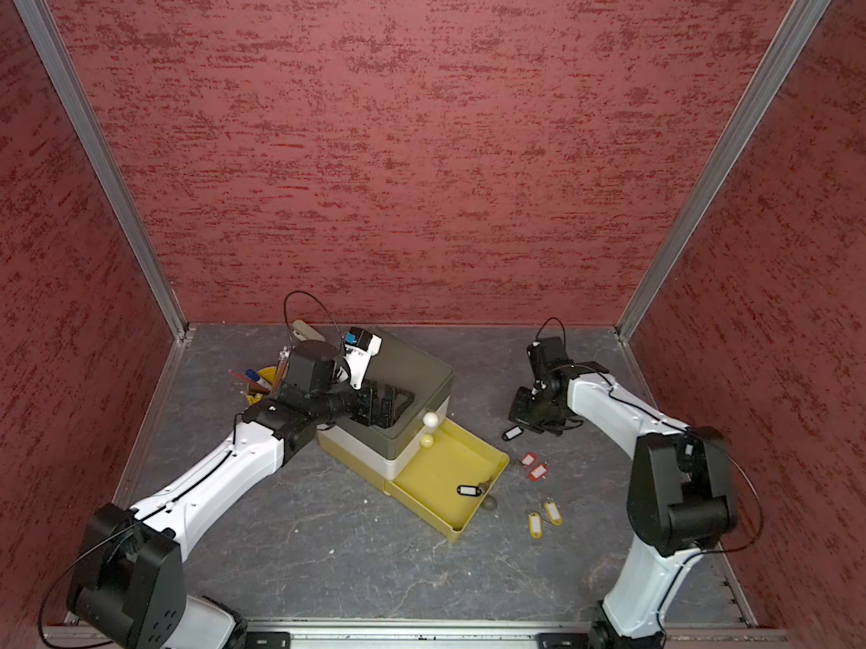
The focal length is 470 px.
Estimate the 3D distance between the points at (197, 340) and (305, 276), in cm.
33.9
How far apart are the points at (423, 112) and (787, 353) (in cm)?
74.9
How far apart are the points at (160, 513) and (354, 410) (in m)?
0.33
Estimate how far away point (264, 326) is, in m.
1.23
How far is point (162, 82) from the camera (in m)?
0.81
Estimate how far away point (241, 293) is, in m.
1.19
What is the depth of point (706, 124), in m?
0.87
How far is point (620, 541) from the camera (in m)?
0.88
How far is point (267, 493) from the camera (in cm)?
94.0
